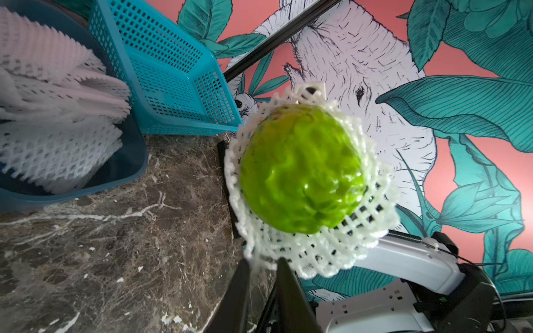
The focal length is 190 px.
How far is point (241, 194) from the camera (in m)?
0.104
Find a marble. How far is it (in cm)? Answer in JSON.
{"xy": [123, 259], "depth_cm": 26.6}
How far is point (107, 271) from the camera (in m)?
0.245
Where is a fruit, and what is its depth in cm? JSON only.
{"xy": [302, 181], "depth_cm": 8.7}
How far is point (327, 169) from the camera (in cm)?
8.6
